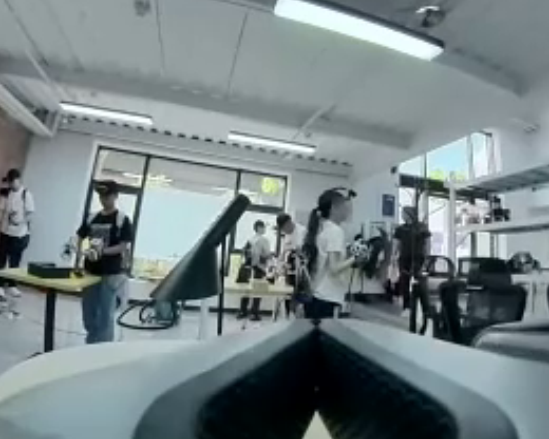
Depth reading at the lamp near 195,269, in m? ~0.67 m
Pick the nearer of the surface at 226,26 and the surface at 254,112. the surface at 226,26
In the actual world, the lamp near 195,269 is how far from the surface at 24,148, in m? ~5.31 m
